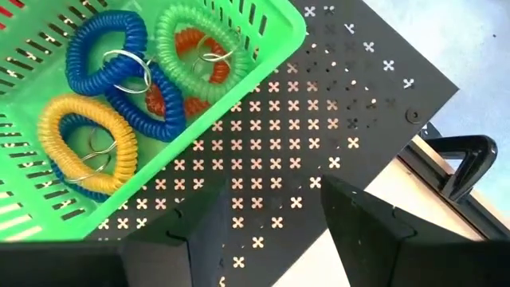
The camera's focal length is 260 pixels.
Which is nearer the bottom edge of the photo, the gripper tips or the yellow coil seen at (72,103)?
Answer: The gripper tips
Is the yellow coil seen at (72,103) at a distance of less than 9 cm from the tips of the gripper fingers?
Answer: No
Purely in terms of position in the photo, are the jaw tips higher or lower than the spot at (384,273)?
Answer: Higher
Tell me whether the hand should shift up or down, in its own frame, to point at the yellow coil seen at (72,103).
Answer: Up
